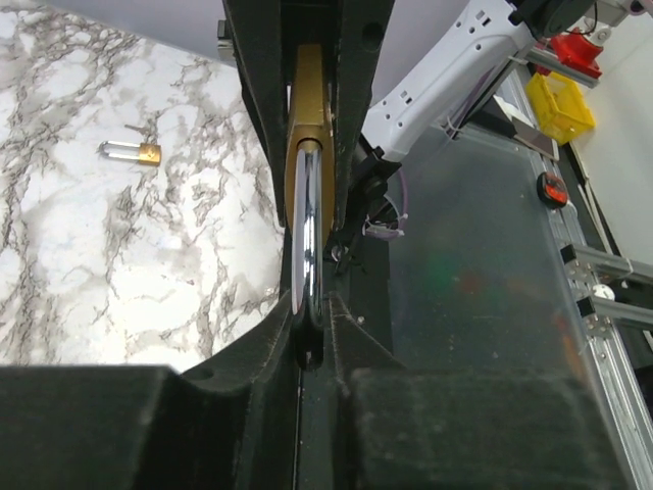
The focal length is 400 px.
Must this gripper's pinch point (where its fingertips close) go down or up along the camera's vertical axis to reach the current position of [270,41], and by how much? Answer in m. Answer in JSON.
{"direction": "up", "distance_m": 0.093}

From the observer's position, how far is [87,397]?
0.108 ft

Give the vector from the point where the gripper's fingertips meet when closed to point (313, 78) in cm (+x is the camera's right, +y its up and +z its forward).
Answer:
(0.0, 8.4, 0.3)

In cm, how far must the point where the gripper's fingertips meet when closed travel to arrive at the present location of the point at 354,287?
40.9

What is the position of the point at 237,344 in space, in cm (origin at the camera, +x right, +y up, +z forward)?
(-2.2, -2.2, 9.5)

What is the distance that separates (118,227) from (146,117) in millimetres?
187

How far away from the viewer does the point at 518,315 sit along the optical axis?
646 millimetres

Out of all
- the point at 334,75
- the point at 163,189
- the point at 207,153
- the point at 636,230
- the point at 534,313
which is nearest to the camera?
the point at 334,75

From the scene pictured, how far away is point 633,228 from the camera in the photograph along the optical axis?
2233 mm

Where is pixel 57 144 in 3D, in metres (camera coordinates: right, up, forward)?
(-0.343, 0.133, 0.499)

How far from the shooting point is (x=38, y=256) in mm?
428

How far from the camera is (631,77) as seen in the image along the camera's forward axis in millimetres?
2394

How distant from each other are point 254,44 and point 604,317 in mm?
777

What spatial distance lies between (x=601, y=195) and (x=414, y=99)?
8.465 ft

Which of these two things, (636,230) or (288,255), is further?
(636,230)

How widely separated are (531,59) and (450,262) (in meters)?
0.893

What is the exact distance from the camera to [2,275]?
1.335 feet

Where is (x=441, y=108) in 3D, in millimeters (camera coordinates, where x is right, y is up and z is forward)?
(129, 162, 457)

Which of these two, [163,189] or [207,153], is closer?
[163,189]

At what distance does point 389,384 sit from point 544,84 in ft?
10.878

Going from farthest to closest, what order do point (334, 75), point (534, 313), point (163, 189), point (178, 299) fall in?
point (534, 313)
point (163, 189)
point (178, 299)
point (334, 75)

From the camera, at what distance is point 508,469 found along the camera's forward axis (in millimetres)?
29

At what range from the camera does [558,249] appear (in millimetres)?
771

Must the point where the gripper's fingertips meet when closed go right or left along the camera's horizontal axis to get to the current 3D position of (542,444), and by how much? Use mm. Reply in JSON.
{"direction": "right", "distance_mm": 23}

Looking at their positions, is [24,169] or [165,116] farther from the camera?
[165,116]

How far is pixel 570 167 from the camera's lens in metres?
2.680

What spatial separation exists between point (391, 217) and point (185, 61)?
42.5 centimetres
